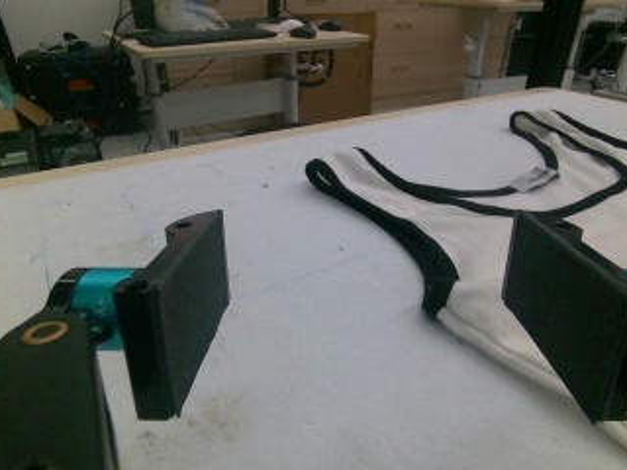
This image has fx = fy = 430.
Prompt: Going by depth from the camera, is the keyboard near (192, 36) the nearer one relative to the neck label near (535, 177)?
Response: No

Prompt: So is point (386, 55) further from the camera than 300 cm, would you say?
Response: No

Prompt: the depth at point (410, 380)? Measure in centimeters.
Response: 16.4 cm

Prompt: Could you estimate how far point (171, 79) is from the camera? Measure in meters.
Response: 1.904 m

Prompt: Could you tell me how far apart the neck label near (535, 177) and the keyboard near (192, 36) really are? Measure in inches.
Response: 60.7 in

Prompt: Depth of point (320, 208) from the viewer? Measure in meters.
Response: 0.289 m

